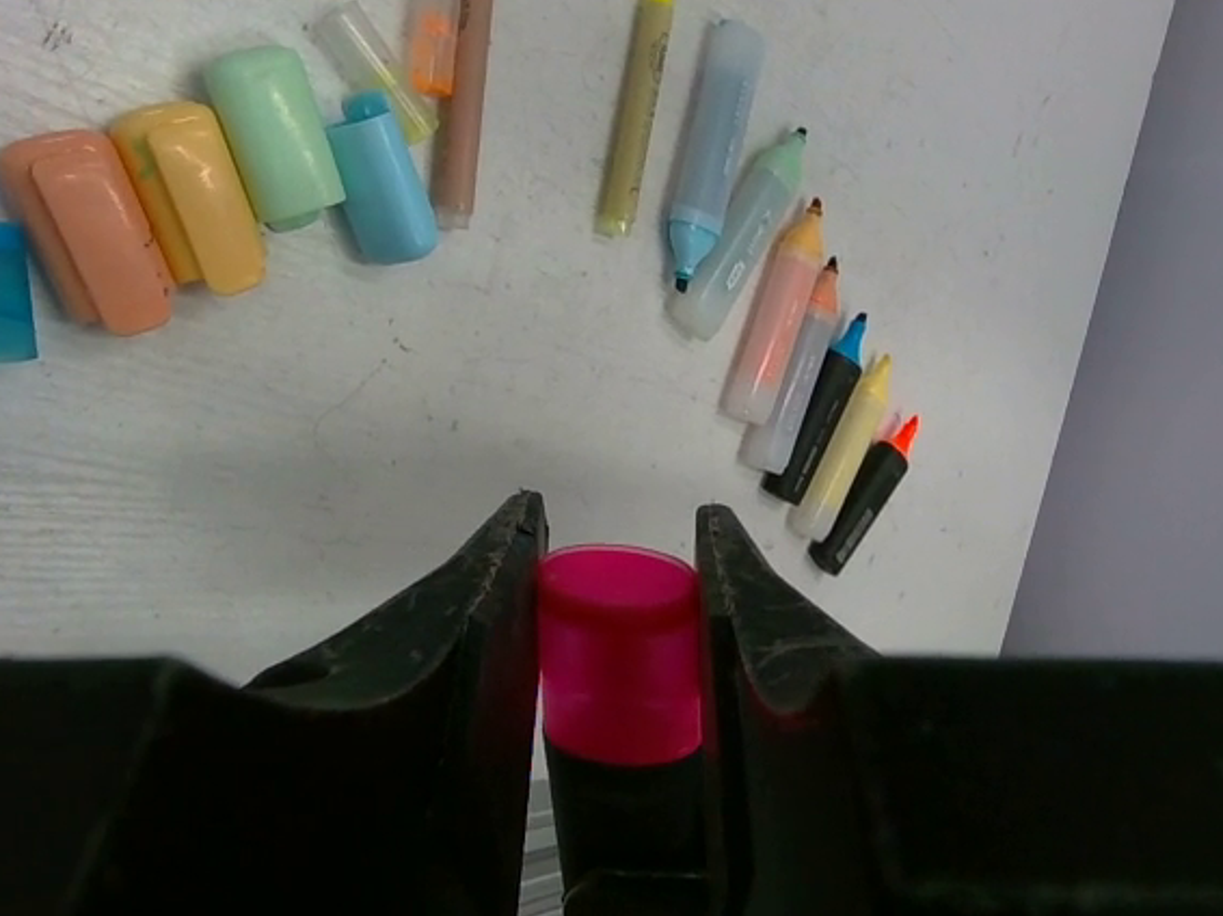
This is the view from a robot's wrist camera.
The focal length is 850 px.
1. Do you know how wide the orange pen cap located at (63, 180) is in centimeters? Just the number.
2.3
